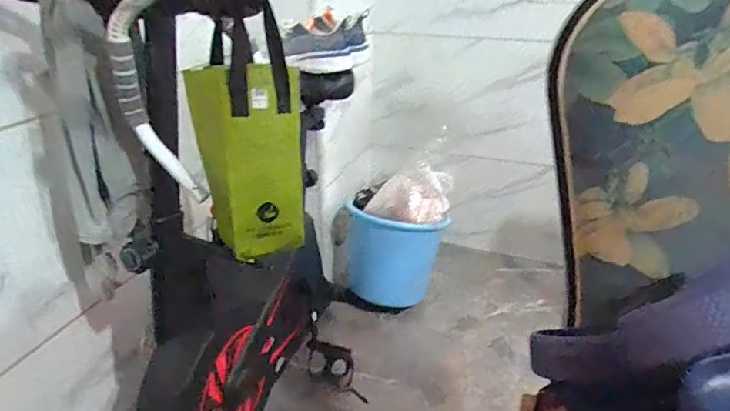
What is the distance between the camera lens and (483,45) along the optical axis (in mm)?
1650

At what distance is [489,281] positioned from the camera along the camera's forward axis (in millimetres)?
1754

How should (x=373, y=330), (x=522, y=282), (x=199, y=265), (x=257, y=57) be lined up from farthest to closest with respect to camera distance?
(x=522, y=282), (x=373, y=330), (x=199, y=265), (x=257, y=57)

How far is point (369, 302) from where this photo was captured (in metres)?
1.596

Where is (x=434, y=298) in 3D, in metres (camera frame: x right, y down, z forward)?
(0.237, 0.316, 1.684)

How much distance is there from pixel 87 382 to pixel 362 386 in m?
0.657

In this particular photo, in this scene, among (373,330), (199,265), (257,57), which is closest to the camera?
(257,57)

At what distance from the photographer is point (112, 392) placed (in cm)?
109.6

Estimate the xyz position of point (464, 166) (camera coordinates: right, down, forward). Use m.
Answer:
(0.353, -0.138, 1.750)

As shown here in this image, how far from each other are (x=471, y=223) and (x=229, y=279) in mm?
1088

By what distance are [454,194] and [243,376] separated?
1060 mm

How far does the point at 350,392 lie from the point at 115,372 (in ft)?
1.872

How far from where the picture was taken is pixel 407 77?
71.65 inches

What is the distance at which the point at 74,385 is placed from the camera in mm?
1070

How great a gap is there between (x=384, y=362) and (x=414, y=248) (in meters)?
0.353

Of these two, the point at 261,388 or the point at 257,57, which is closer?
the point at 257,57

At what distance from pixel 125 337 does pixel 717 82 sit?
3.640ft

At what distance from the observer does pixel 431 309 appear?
162.9 centimetres

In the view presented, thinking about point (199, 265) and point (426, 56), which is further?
point (426, 56)

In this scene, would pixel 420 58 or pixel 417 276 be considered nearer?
pixel 417 276

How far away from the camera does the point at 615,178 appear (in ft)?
1.686

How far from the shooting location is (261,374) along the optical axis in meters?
1.101

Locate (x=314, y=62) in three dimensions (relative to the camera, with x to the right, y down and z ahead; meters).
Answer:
(-0.120, -0.340, 1.177)
